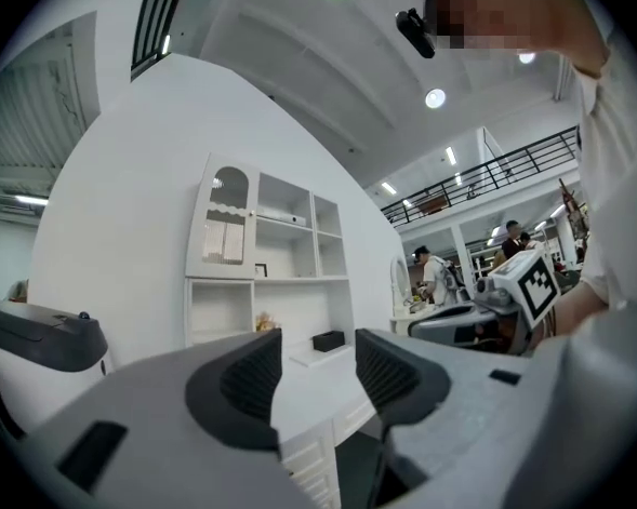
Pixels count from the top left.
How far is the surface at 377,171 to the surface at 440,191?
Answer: roughly 2.37 m
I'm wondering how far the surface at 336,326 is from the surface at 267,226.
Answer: It's about 0.88 m.
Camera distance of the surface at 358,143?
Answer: Close to 4.92 m.
